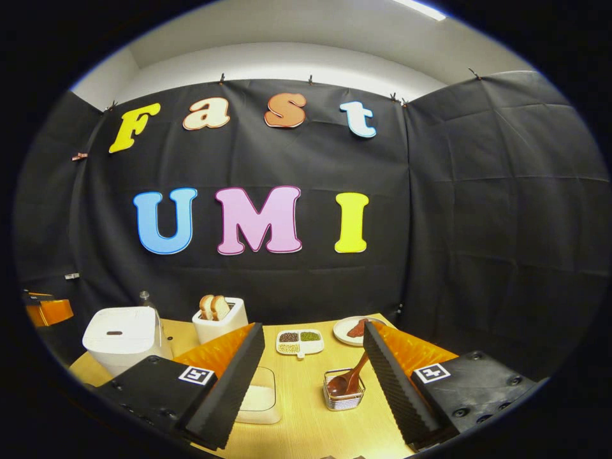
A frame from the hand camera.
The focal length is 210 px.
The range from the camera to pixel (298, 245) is 877mm.
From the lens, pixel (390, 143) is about 1061mm away.
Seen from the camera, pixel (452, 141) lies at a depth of 762mm.
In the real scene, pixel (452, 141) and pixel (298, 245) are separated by 1000mm, point to point.
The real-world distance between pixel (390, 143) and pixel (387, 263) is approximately 809mm.
